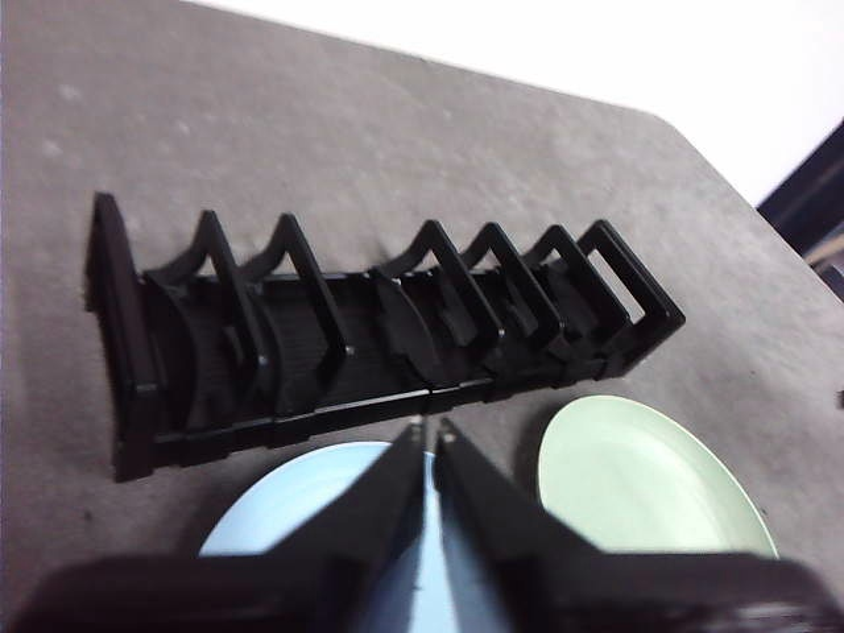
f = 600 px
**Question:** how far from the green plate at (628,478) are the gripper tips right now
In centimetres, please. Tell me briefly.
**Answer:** Estimated at 35.3 centimeters.

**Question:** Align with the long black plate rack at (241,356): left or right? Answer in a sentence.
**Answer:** Pretty sure it's left.

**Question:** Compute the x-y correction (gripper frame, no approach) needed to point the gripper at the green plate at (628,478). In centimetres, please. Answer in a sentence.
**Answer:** To center the green plate at (628,478) on the tool axis, the gripper moves 14.4 centimeters to the right and 19.3 centimeters down.

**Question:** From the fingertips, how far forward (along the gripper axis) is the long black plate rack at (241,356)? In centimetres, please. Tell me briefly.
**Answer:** 16.3 centimeters more.

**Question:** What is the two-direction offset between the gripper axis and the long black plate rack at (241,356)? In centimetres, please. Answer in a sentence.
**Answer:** Shift 9.7 centimeters to the left and 5.4 centimeters down.

